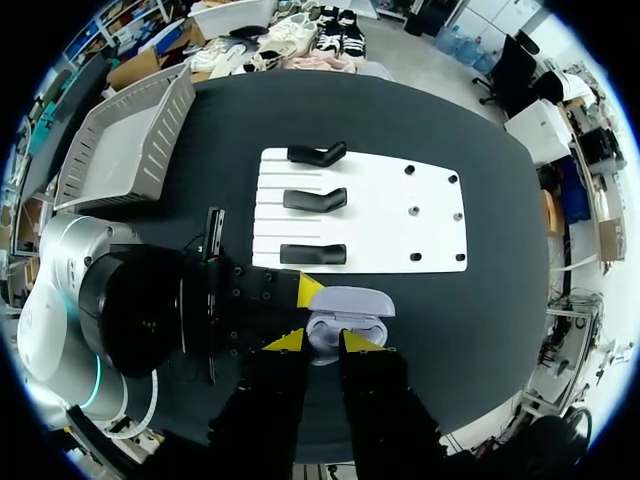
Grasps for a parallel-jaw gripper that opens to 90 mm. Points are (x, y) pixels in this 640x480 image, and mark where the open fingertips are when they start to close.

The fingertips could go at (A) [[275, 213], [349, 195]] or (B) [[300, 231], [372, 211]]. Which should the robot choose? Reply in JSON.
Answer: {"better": "A", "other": "slips"}

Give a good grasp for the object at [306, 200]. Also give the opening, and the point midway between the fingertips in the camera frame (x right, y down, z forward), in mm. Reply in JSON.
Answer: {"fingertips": [[313, 187], [313, 222]], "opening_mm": 43, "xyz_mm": [-13, -55, 241]}

